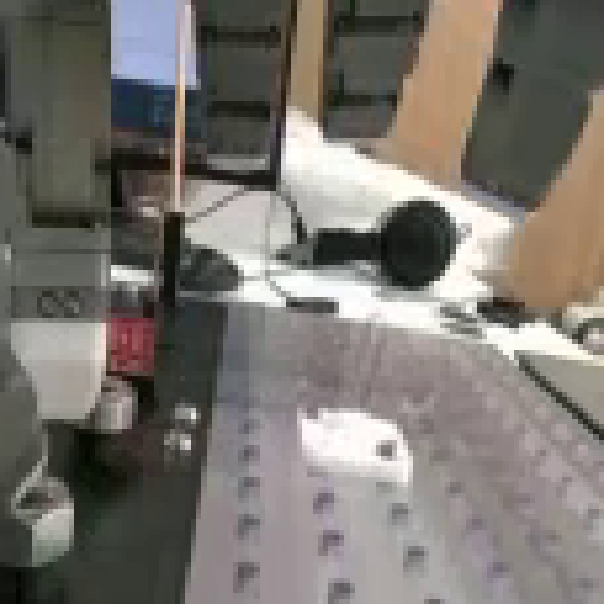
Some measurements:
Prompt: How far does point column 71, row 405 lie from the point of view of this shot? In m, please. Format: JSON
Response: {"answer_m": 0.174}

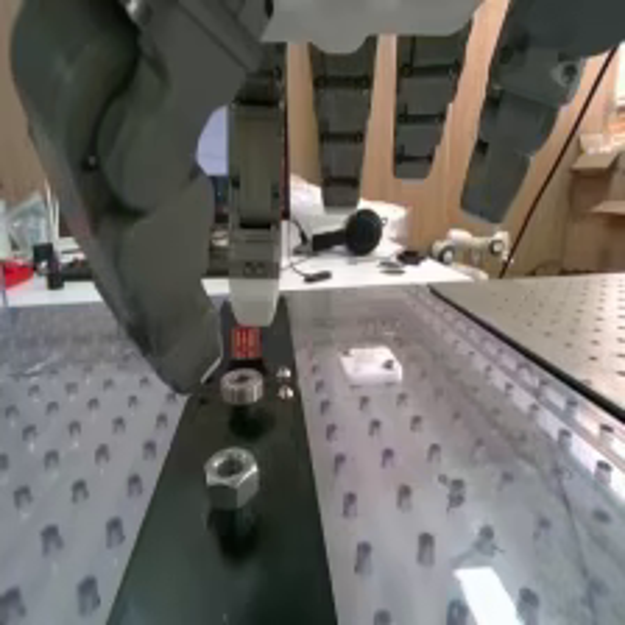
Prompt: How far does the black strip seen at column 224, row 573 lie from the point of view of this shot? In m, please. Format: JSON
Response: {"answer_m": 0.125}

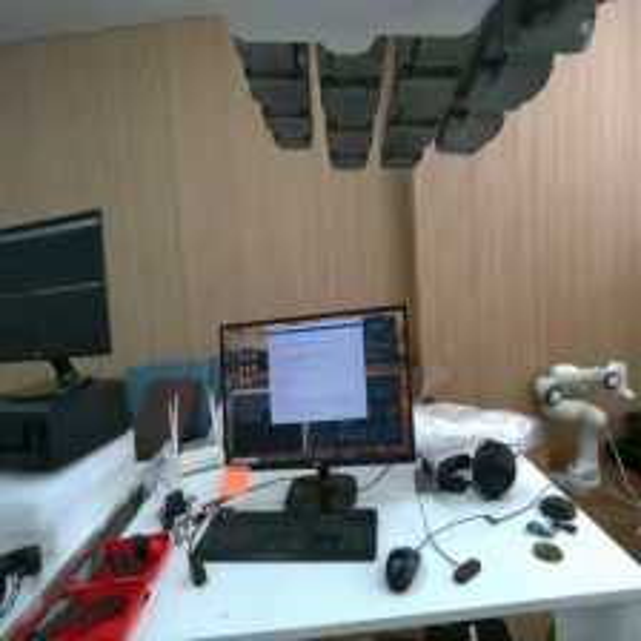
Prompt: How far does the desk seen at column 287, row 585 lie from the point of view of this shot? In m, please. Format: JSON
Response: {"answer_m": 0.816}

